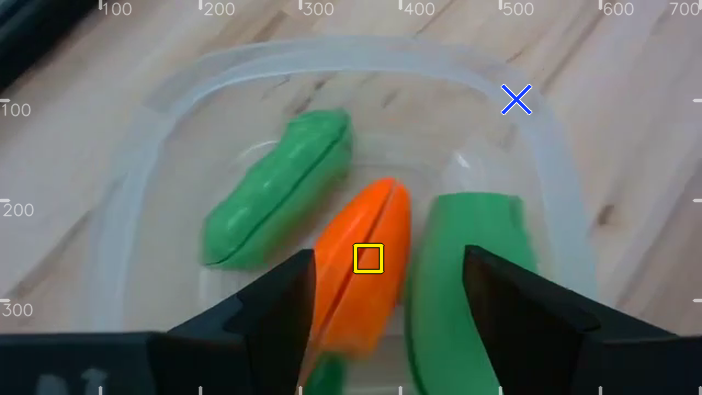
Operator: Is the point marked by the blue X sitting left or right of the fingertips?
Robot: right
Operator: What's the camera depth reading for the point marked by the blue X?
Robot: about 18 cm
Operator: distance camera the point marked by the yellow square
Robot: about 12 cm
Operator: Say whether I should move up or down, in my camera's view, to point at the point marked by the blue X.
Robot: up
